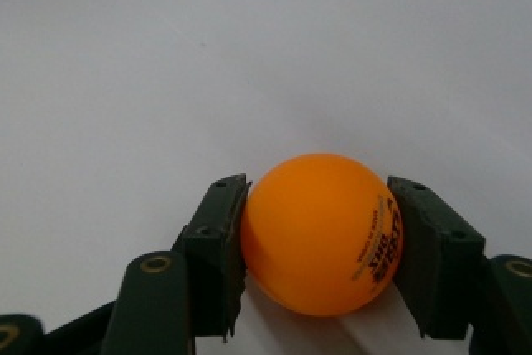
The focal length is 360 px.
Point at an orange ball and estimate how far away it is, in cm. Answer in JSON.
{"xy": [321, 231], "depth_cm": 6.3}
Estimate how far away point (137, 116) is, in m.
0.137
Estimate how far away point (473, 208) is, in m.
0.113
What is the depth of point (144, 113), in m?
0.137
